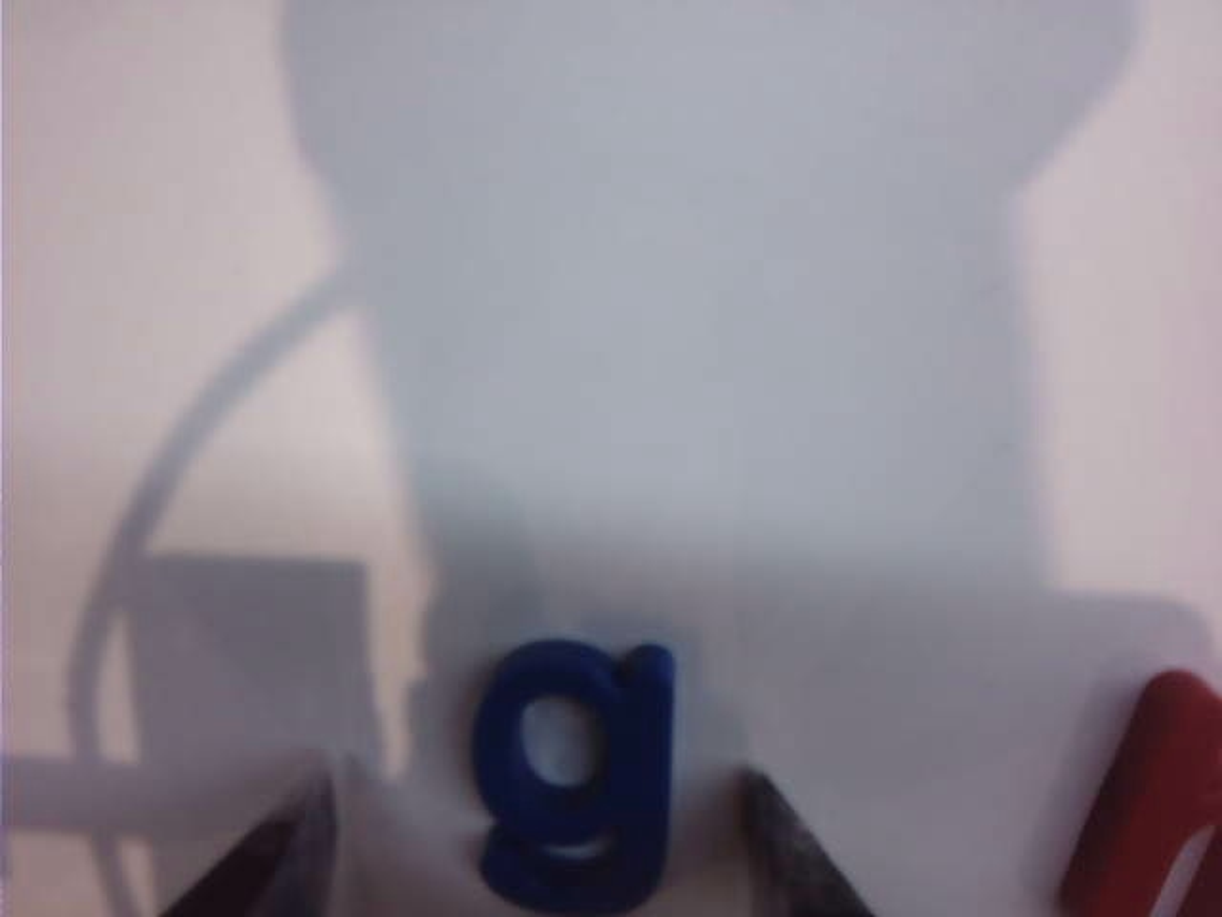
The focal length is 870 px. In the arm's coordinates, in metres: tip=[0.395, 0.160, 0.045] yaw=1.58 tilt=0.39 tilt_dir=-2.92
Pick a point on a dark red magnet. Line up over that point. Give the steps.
Dark red magnet: at (1159, 793)
Where the gripper would land: (550, 764)
Error right in the picture ≈ 0.068 m
Error up in the picture ≈ 0.001 m
Picture right, in the arm's axes = (cos(yaw), sin(yaw)) = (cos(1.58), sin(1.58)) = (-0.009, 1.000)
Picture up, in the arm's axes = (-sin(yaw), cos(yaw)) = (-1.000, -0.009)
Move = error right × picture right + error up × picture up = 0.068 × (-0.009, 1.000) + 0.001 × (-1.000, -0.009) = (-0.002, 0.068) m
Target = tip + move = (0.395, 0.160) + (-0.002, 0.068) = (0.393, 0.228) m
Distance to move = √((-0.002)² + 0.068²) = 0.068 m
Lined up before moving (within 0.02 m)? 0.068 ≥ 0.02, so no
